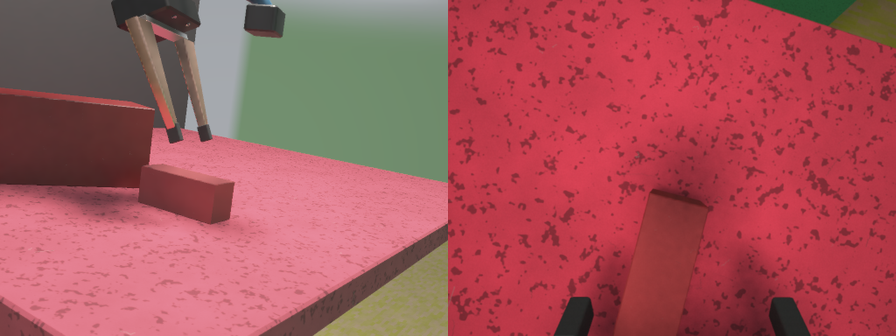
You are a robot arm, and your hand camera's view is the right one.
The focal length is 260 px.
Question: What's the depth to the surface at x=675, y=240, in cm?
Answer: It's about 13.8 centimetres away.

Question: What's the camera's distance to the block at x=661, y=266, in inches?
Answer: Maybe 5.4 inches.

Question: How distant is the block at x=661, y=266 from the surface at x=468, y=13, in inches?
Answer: ~8.3 inches

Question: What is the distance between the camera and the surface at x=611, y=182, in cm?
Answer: 17.6 centimetres or so.

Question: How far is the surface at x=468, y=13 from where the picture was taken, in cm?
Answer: I'd estimate 17.6 centimetres.

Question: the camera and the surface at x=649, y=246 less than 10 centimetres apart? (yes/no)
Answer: No

